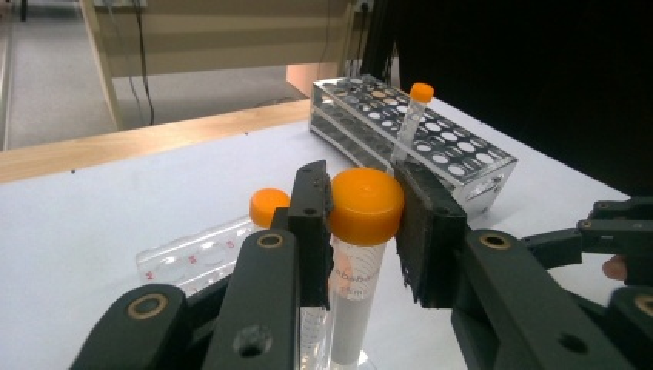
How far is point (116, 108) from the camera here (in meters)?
1.47

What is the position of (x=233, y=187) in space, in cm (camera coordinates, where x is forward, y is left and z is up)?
(36.6, 10.2, -0.2)

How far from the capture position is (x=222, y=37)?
4.940 feet

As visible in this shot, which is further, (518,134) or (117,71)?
(117,71)

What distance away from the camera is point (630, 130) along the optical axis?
35.53 inches

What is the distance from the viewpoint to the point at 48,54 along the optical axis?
234.1cm

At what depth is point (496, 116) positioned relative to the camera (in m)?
1.22

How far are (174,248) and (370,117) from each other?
10.26 inches

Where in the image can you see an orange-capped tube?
(362, 255)

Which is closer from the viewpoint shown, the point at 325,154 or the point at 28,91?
the point at 325,154

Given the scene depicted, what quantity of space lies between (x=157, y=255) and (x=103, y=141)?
322 millimetres

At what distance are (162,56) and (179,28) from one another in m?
0.14

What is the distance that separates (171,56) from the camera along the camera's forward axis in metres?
1.45

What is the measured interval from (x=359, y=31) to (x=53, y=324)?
6.193 ft

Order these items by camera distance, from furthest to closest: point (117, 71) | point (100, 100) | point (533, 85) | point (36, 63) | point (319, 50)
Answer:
1. point (36, 63)
2. point (100, 100)
3. point (319, 50)
4. point (117, 71)
5. point (533, 85)

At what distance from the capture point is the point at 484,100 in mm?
1246

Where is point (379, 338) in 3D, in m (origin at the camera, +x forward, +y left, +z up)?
(0.251, -0.040, -0.115)

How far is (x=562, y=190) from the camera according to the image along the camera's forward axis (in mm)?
453
